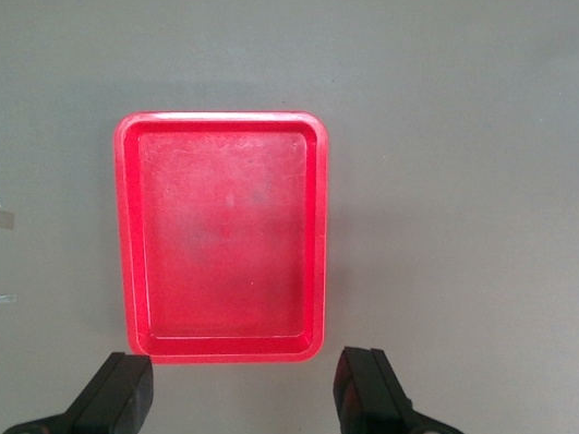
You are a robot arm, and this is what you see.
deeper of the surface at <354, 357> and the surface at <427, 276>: The surface at <427, 276>.
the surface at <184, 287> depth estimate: 57.6 centimetres.
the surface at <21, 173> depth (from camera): 53.6 centimetres.
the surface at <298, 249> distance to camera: 57.5 centimetres.
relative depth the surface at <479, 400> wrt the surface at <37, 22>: 12.8 centimetres.
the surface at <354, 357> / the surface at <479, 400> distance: 53.6 centimetres.
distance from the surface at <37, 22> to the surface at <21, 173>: 19.0 centimetres.
